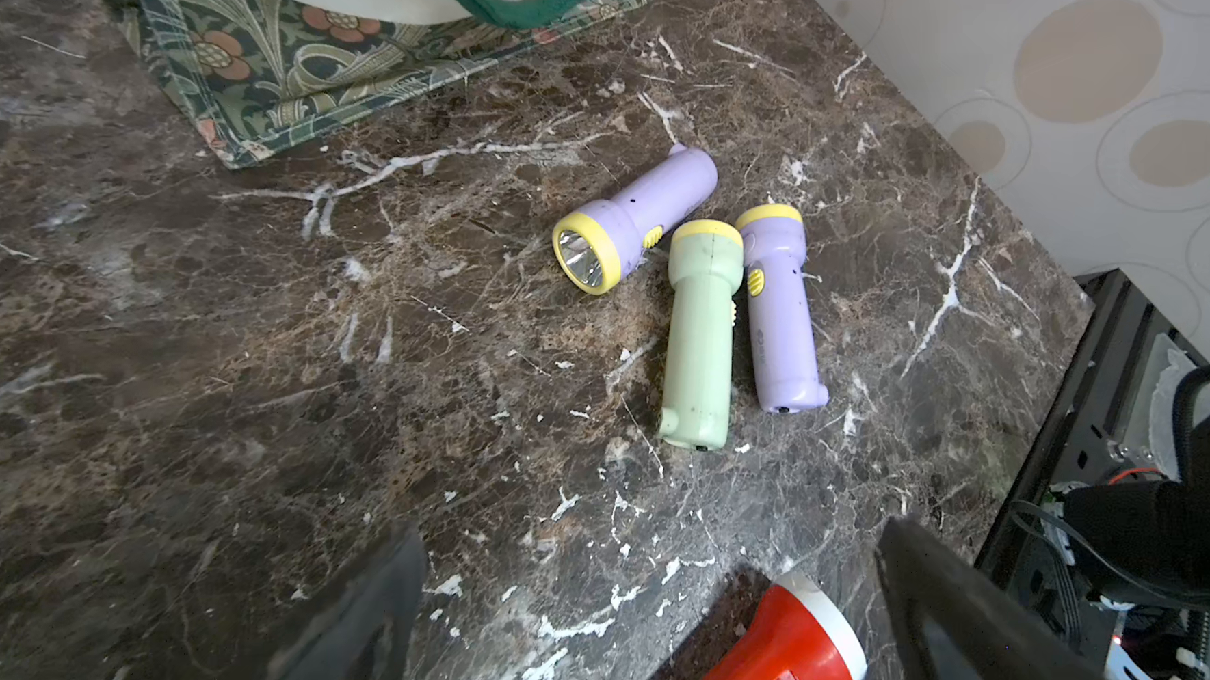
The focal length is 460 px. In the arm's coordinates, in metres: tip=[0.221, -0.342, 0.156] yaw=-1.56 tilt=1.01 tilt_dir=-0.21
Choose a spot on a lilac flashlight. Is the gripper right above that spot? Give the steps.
Lilac flashlight: pixel (791, 389)
Going straight down, the gripper lands at: (552, 556)
Error right in the picture ≈ 0.121 m
Error up in the picture ≈ 0.076 m
Picture right, in the arm's axes = (cos(yaw), sin(yaw)) = (cos(-1.56), sin(-1.56)) = (0.011, -1.000)
Picture up, in the arm's axes = (-sin(yaw), cos(yaw)) = (1.000, 0.011)
Move = error right * picture right + error up * picture up = 0.121 * (0.011, -1.000) + 0.076 * (1.000, 0.011) = (0.077, -0.120) m
Target = tip + move = (0.221, -0.342) + (0.077, -0.120) = (0.298, -0.462) m
Length of the move = sqrt(0.077^2 + (-0.120)^2) = 0.143 m
Lined up (within 0.02 m)? 0.143 >= 0.02, so no
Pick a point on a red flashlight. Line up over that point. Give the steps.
Red flashlight: pixel (795, 657)
Going straight down, the gripper lands at: (552, 556)
Error right in the picture ≈ 0.100 m
Error up in the picture ≈ -0.037 m
Picture right, in the arm's axes = (cos(yaw), sin(yaw)) = (cos(-1.56), sin(-1.56)) = (0.011, -1.000)
Picture up, in the arm's axes = (-sin(yaw), cos(yaw)) = (1.000, 0.011)
Move = error right * picture right + error up * picture up = 0.100 * (0.011, -1.000) + (-0.037) * (1.000, 0.011) = (-0.036, -0.100) m
Target = tip + move = (0.221, -0.342) + (-0.036, -0.100) = (0.185, -0.442) m
Length of the move = sqrt((-0.036)^2 + (-0.100)^2) = 0.106 m
Lined up before moving (within 0.02 m)? 0.106 >= 0.02, so no
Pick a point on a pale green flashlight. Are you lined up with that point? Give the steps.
Pale green flashlight: pixel (704, 242)
Going straight down, the gripper lands at: (552, 556)
Error right in the picture ≈ 0.067 m
Error up in the picture ≈ 0.148 m
Picture right, in the arm's axes = (cos(yaw), sin(yaw)) = (cos(-1.56), sin(-1.56)) = (0.011, -1.000)
Picture up, in the arm's axes = (-sin(yaw), cos(yaw)) = (1.000, 0.011)
Move = error right * picture right + error up * picture up = 0.067 * (0.011, -1.000) + 0.148 * (1.000, 0.011) = (0.149, -0.065) m
Target = tip + move = (0.221, -0.342) + (0.149, -0.065) = (0.370, -0.407) m
Length of the move = sqrt(0.149^2 + (-0.065)^2) = 0.163 m
Lined up (within 0.02 m)? 0.163 >= 0.02, so no
